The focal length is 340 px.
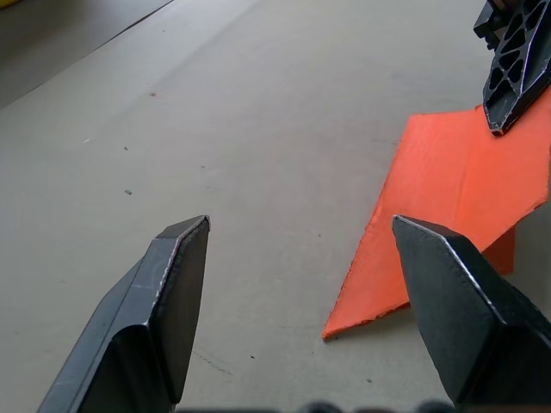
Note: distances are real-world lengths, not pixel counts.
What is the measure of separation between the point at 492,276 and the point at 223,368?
98 mm

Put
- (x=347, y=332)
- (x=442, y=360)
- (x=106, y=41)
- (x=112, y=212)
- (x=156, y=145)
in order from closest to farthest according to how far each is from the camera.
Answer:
1. (x=442, y=360)
2. (x=347, y=332)
3. (x=112, y=212)
4. (x=156, y=145)
5. (x=106, y=41)

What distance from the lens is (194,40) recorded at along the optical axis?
25.7 centimetres

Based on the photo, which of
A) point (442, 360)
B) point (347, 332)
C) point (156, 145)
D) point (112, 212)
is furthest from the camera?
point (156, 145)

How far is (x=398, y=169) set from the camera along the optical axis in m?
0.189

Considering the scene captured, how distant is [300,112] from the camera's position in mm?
216

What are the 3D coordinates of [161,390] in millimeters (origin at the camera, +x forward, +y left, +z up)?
(65, 22, -36)

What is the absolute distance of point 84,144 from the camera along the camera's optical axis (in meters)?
0.185

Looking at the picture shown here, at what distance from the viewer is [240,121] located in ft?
0.677

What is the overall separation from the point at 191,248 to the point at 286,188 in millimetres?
106

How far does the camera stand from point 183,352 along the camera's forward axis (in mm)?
72

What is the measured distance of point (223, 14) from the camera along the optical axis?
0.933ft

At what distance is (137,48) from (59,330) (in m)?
0.200

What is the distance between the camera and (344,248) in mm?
162

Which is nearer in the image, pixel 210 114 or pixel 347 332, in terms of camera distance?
pixel 347 332

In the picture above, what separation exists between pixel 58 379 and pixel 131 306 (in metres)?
0.014

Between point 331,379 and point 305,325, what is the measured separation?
2.2cm

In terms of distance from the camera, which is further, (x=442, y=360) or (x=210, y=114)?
(x=210, y=114)

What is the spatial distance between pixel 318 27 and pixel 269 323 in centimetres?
24.6

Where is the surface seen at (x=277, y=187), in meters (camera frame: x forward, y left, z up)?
(0.180, -0.001, 0.010)

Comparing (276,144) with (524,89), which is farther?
(276,144)

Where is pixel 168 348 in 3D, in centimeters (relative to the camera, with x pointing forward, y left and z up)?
(6.3, 2.0, -2.7)

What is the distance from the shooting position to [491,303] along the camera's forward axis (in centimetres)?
6.0
